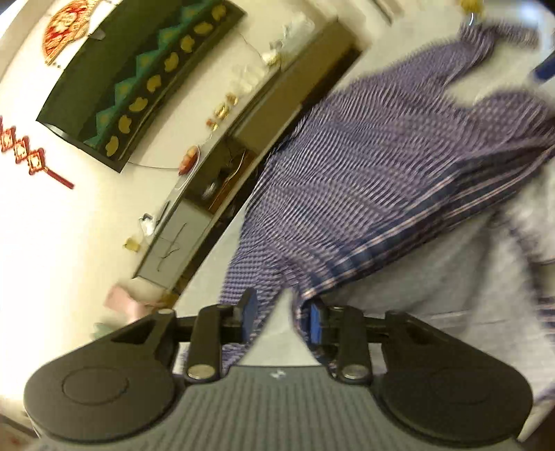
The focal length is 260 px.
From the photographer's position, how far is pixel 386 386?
55mm

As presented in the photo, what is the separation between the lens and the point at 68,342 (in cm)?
168.4

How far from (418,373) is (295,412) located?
36mm

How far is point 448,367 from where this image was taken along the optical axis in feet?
0.184

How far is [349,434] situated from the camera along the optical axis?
0.140 feet

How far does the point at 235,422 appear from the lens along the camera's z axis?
4.7 cm

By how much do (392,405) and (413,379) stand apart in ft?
0.037

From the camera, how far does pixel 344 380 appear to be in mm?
59

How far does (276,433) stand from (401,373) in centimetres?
3.7

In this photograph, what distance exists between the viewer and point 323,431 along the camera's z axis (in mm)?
44

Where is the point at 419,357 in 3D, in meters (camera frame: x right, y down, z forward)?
(0.042, 0.036, 0.063)

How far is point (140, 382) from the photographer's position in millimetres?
53

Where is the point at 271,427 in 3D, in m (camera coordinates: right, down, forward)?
(-0.002, 0.043, 0.046)

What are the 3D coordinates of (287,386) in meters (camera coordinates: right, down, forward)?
(0.002, 0.039, 0.059)

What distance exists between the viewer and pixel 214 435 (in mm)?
42

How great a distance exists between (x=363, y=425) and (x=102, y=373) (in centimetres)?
6.9
